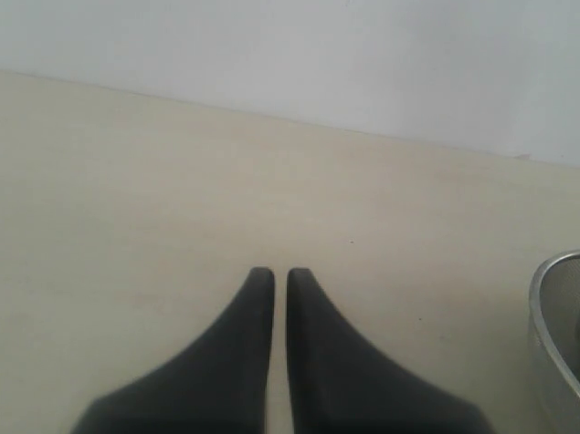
**Roughly how much farther back than the spot at pixel (x=33, y=308) is the spot at pixel (x=19, y=214), in millimeters?**
Around 74 millimeters deeper.

**Roughly how much farther back than the spot at pixel (x=396, y=393) is the spot at pixel (x=577, y=85), in millimeters?**
Around 530 millimeters deeper.

**Roughly how much farther back than the spot at pixel (x=408, y=382) is the spot at pixel (x=86, y=295), in millimeters?**
Around 260 millimeters deeper.

